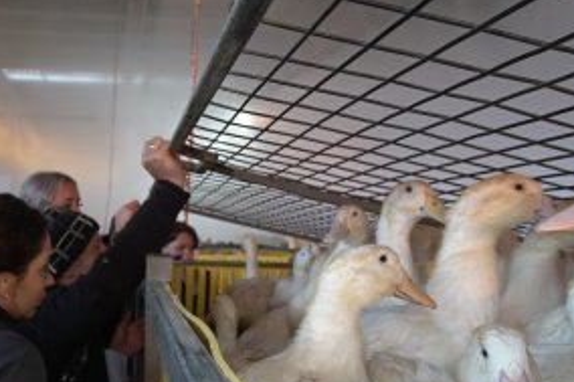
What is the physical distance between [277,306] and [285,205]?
884 mm

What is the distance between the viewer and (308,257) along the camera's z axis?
9.88 ft

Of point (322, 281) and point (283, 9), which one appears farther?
point (283, 9)

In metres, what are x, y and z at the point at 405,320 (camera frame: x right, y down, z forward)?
(0.35, 0.41, 2.06)

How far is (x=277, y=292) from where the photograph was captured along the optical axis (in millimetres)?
2946

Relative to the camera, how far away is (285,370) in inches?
64.8

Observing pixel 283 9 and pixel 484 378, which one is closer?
pixel 484 378

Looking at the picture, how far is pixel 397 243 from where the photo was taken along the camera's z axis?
232 cm

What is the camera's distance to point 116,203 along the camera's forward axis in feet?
38.3

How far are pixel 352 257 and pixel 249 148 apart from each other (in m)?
0.94

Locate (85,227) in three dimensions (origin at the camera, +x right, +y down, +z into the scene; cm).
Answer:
(-67, 12, 206)

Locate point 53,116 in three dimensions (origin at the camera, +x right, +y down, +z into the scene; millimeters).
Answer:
(-5072, -1606, 13647)

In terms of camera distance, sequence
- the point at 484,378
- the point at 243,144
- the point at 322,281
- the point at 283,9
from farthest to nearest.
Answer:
the point at 283,9 → the point at 243,144 → the point at 322,281 → the point at 484,378

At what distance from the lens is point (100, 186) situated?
12897 mm

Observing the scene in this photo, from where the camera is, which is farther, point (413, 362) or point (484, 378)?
point (413, 362)

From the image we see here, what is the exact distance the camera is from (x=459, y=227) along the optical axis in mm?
2027

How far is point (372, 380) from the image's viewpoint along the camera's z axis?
65.8 inches

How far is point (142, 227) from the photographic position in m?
1.74

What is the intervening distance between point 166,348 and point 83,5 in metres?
8.53

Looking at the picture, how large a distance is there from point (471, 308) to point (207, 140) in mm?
1209

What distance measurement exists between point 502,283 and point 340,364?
3.04 feet

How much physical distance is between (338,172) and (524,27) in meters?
1.72

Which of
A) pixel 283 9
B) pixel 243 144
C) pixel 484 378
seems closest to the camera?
pixel 484 378
